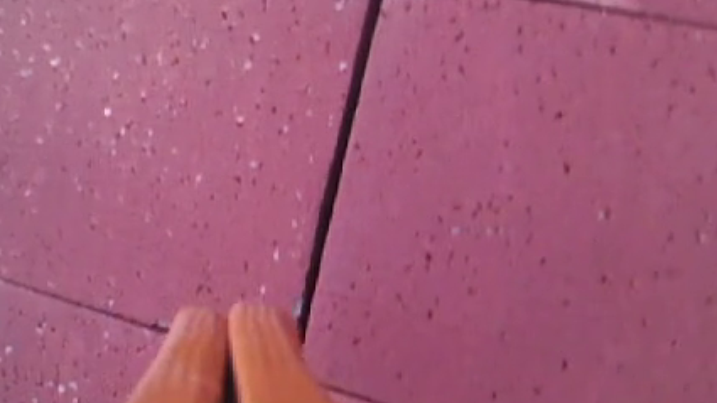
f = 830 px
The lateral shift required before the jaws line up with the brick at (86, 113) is 4 centimetres left.
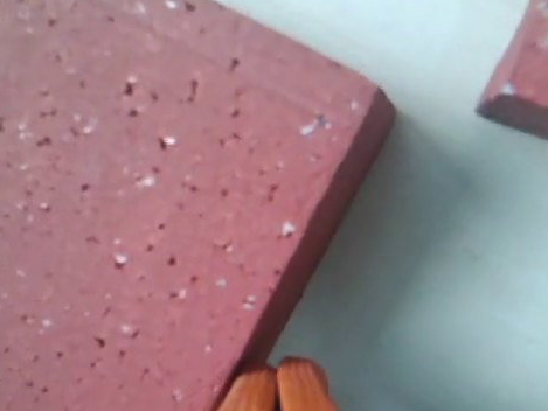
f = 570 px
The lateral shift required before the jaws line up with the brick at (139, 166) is 3 centimetres left.
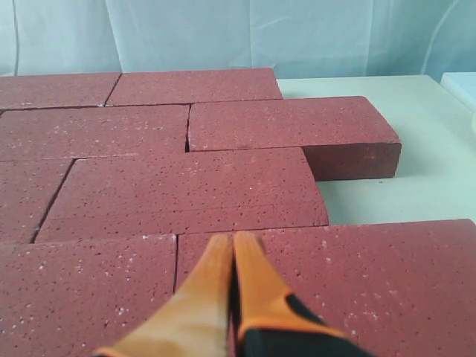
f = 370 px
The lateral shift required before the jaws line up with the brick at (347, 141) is 12 centimetres right.
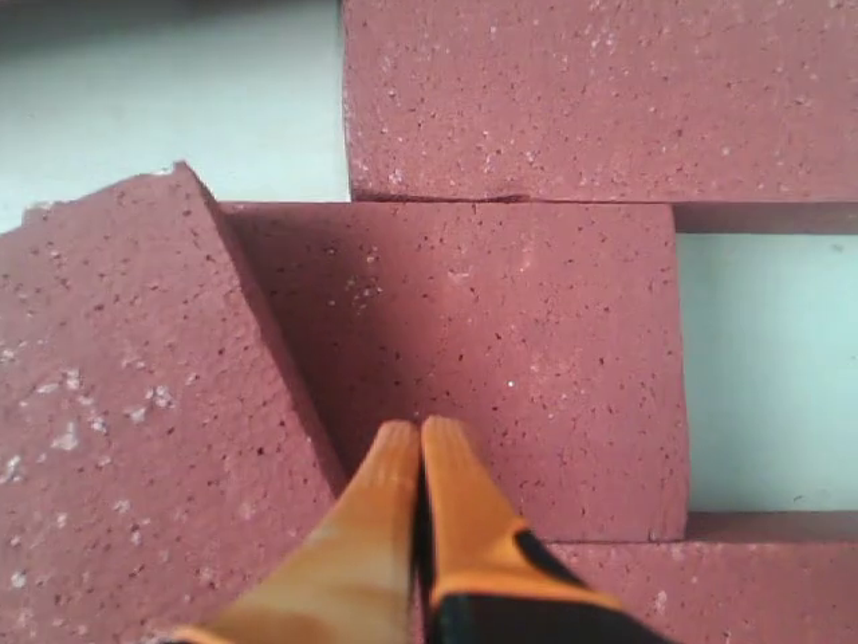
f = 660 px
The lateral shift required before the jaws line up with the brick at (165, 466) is 7 centimetres left.
